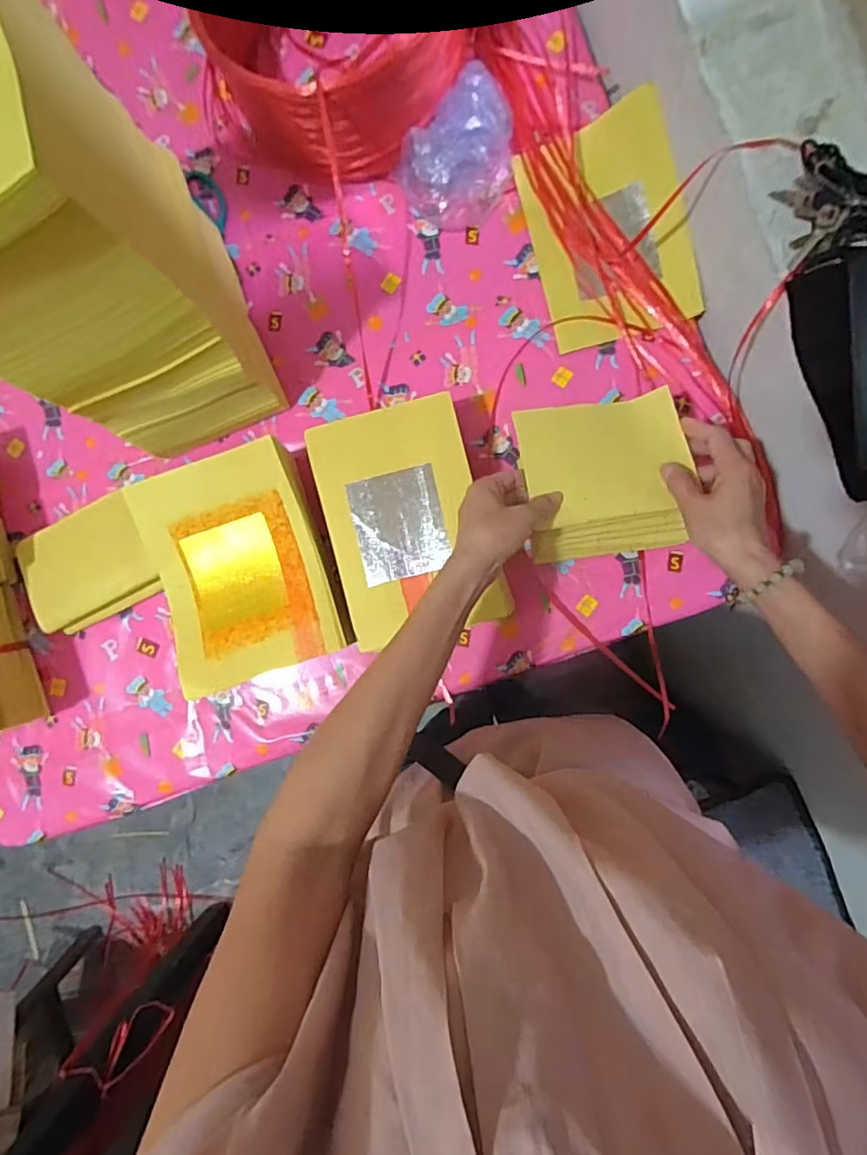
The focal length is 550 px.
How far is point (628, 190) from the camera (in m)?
0.586
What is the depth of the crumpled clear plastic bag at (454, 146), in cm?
60.4
